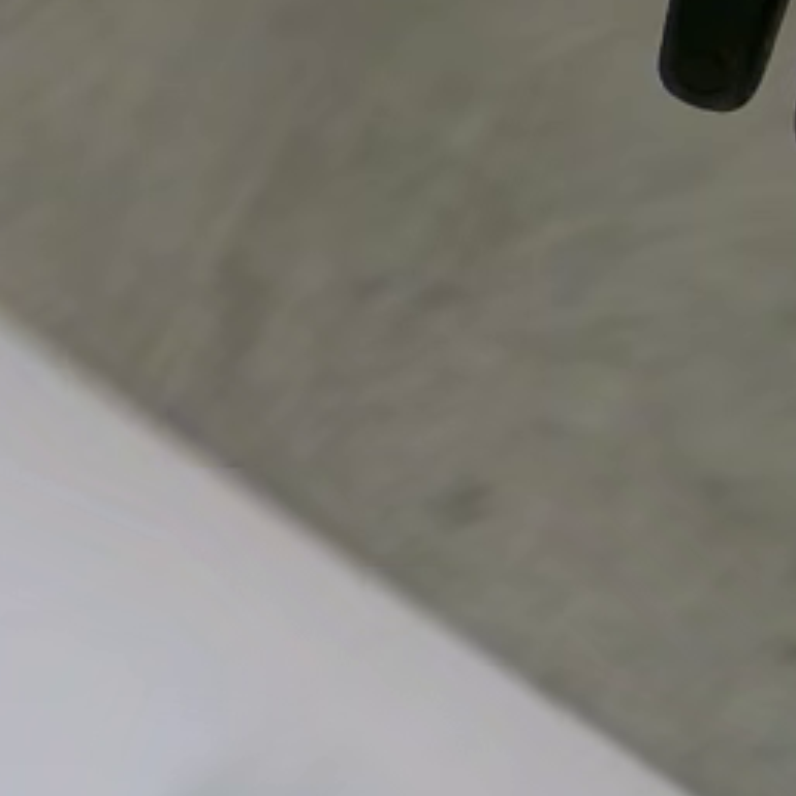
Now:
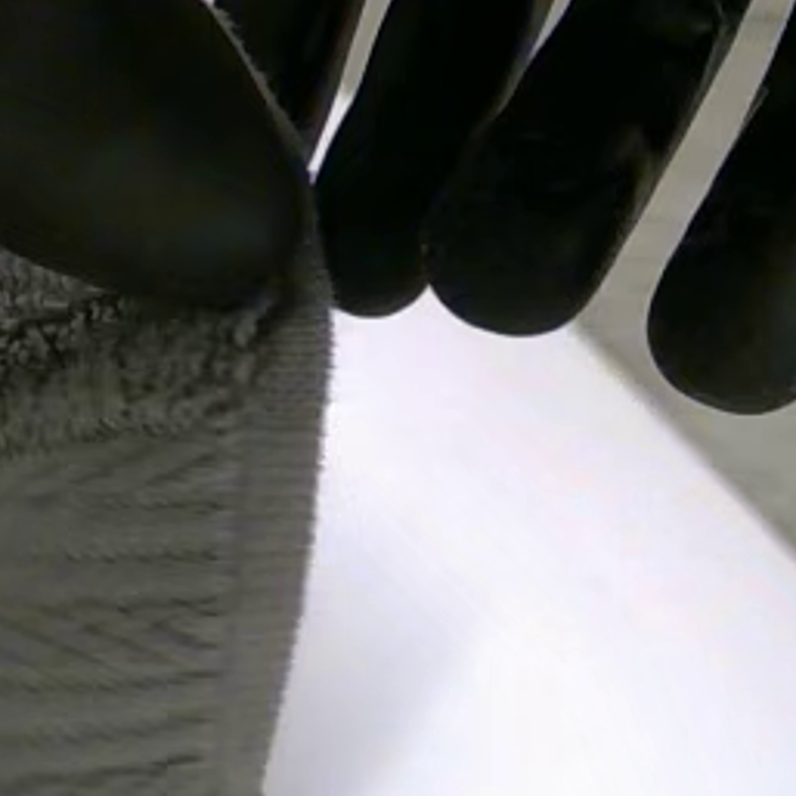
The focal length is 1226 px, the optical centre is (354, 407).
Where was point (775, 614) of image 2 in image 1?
[540, 757]
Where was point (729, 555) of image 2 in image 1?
[495, 717]
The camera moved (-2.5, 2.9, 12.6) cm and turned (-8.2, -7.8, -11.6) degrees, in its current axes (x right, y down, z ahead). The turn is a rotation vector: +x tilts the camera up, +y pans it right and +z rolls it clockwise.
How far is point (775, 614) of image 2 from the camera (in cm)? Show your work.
Same point in image 1: (540, 757)
Lens distortion: small
Without the rotation = (540, 757) rotated by (8.2, 7.8, 11.6) degrees = (648, 627)
Disparity in x = 648 - 775 = -127 px
Pixels from centre = 648 - 354 = 294 px
Depth = (focal length * move right - pixels from centre * move ahead) / disparity = (1226 * (-2.5) - 294 * 12.6) / (-127) = (-3065 - 3704.4) / (-127) = -6769.4 / (-127) = 53.3 cm
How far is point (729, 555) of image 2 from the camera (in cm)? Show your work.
Same point in image 1: (495, 717)
Lens distortion: small
Without the rotation = (495, 717) rotated by (8.2, 7.8, 11.6) degrees = (613, 580)
Disparity in x = 613 - 729 = -116 px
Pixels from centre = 613 - 354 = 259 px
Depth = (focal length * move right - pixels from centre * move ahead) / disparity = (1226 * (-2.5) - 259 * 12.6) / (-116) = (-3065 - 3263.4) / (-116) = -6328.4 / (-116) = 54.6 cm
